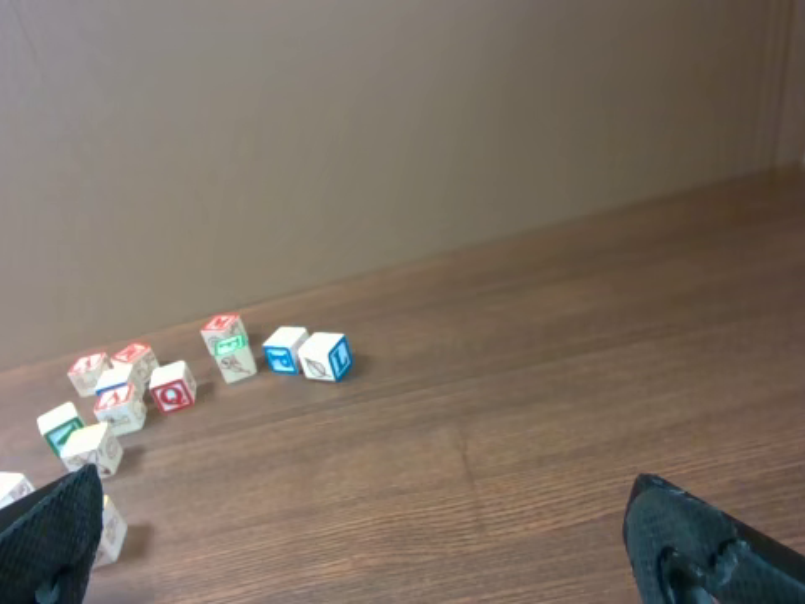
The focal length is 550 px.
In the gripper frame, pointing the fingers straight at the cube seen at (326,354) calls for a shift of 0.033 m to the left and 0.154 m down.
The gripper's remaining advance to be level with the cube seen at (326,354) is 0.315 m.
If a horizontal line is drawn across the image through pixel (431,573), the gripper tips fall above it.
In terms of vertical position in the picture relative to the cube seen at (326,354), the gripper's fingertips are further down.
